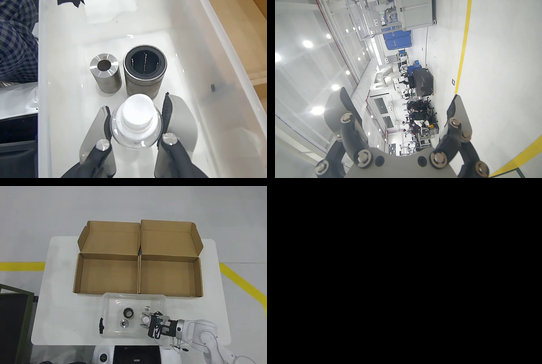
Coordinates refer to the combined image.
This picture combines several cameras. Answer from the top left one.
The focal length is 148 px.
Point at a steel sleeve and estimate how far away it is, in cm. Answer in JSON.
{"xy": [105, 72], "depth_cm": 19.2}
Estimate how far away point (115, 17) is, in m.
0.231
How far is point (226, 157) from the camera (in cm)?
17.8
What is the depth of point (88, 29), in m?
0.241
